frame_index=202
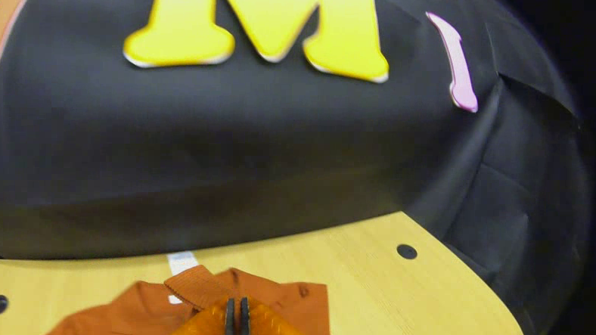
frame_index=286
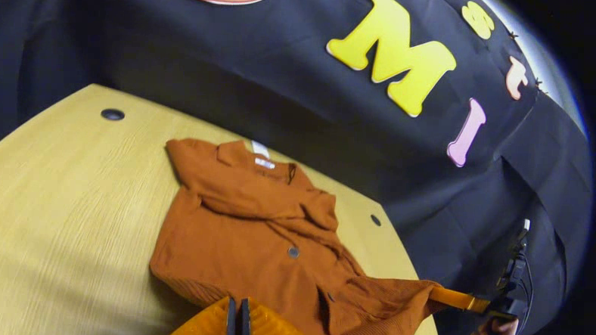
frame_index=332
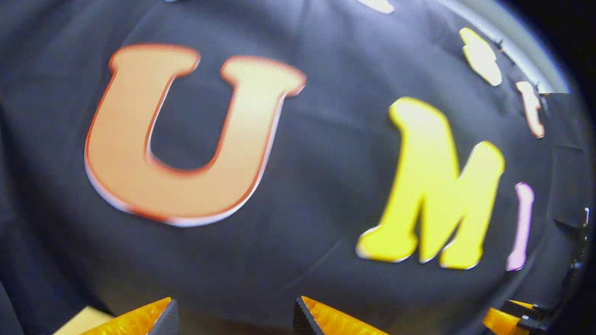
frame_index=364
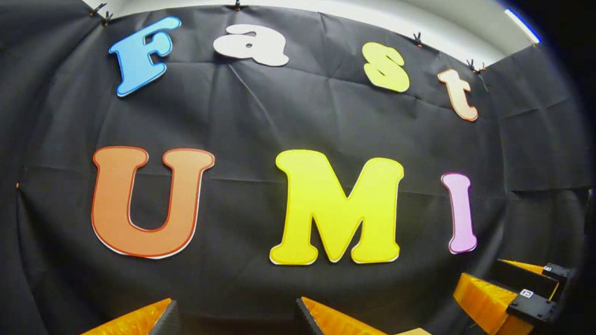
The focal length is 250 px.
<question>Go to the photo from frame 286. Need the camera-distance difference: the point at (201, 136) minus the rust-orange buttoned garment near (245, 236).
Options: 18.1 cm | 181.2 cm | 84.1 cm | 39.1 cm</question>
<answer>18.1 cm</answer>
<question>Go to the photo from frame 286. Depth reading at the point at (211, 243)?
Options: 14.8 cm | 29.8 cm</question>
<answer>29.8 cm</answer>
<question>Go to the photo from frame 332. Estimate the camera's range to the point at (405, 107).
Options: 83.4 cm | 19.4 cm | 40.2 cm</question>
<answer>40.2 cm</answer>
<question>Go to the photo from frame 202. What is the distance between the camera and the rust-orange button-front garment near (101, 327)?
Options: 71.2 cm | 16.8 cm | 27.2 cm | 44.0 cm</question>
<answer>16.8 cm</answer>
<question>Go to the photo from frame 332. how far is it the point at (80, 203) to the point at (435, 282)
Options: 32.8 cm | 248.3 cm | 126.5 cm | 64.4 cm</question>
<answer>64.4 cm</answer>
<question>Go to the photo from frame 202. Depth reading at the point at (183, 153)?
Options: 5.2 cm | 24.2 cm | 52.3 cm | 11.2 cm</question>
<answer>24.2 cm</answer>
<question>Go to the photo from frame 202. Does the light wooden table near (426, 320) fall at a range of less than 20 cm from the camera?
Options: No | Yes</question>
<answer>No</answer>
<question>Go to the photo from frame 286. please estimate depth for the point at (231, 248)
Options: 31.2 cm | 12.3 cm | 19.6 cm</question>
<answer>31.2 cm</answer>
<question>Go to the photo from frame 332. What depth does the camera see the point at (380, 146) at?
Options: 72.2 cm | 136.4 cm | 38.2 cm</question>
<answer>38.2 cm</answer>
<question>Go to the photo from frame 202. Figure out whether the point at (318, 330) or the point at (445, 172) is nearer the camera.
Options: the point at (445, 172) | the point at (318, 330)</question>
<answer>the point at (318, 330)</answer>
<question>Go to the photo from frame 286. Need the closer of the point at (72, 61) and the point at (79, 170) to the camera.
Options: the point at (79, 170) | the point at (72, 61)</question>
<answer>the point at (79, 170)</answer>
